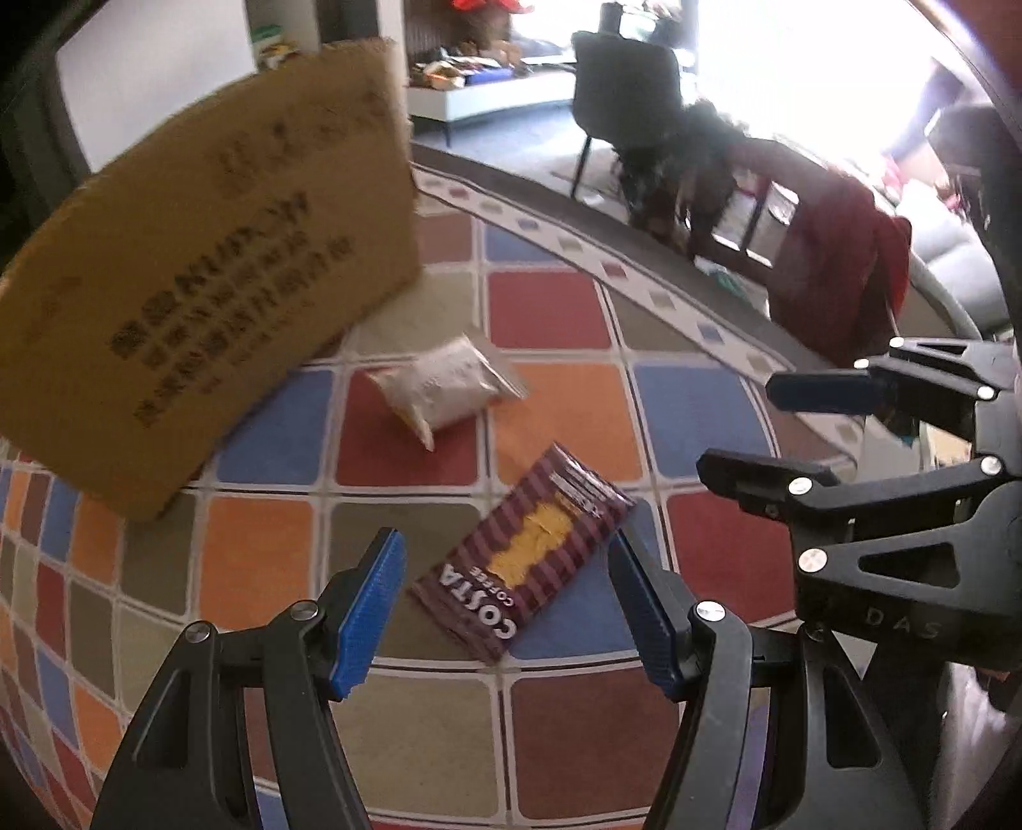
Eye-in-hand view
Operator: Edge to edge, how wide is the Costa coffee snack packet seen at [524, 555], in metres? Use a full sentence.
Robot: The Costa coffee snack packet seen at [524, 555] is roughly 0.042 metres across.
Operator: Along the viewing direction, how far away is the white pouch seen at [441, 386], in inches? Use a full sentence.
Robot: The distance between the lens and the white pouch seen at [441, 386] is 6.4 inches.
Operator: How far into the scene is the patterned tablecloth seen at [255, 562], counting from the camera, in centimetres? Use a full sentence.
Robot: The patterned tablecloth seen at [255, 562] lies at roughly 15.0 centimetres from the camera.
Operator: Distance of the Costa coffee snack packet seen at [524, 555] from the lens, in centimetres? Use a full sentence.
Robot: Relative to the camera, the Costa coffee snack packet seen at [524, 555] sits at a depth of 15.0 centimetres.
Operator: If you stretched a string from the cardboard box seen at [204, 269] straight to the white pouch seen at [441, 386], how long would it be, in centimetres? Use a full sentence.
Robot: A straight line from the cardboard box seen at [204, 269] to the white pouch seen at [441, 386] would be 11.5 centimetres long.
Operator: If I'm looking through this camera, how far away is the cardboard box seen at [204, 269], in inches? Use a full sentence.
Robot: In camera coordinates, the cardboard box seen at [204, 269] has a depth of 4.3 inches.
